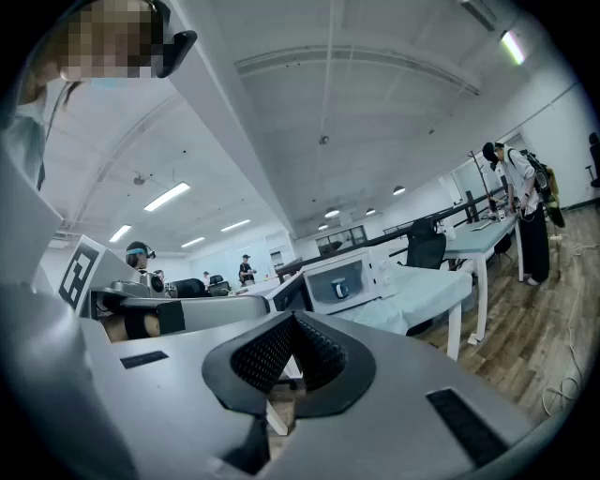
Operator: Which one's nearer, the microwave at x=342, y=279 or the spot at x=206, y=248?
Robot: The microwave at x=342, y=279
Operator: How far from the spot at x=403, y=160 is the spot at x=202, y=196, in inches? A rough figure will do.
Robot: 254 inches
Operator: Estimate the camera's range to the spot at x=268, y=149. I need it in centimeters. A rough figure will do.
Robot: 263 centimeters
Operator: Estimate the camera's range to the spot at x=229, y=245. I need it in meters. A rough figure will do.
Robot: 5.40 meters
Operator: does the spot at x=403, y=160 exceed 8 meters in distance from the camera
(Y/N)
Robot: N
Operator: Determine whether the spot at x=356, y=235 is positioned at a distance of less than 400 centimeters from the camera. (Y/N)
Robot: N
